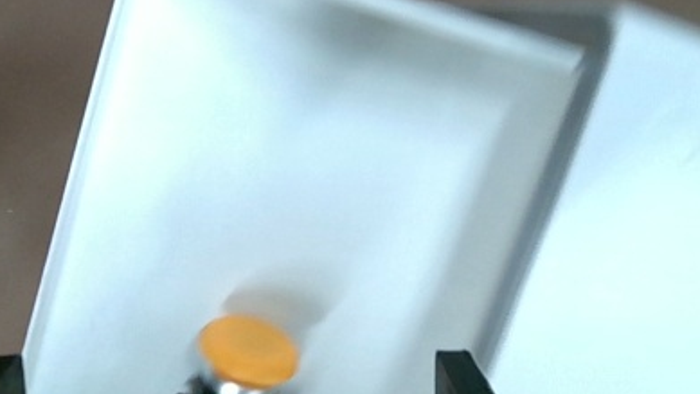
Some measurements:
* **fingertips → the button at (236, 387) (m):** 0.10
